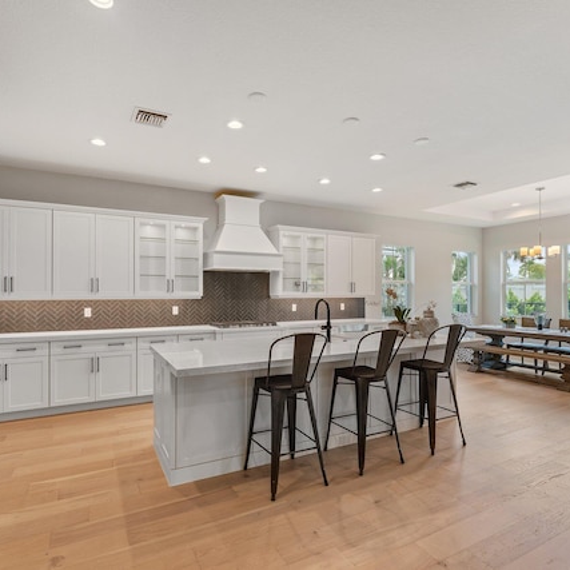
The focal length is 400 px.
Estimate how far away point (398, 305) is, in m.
4.072
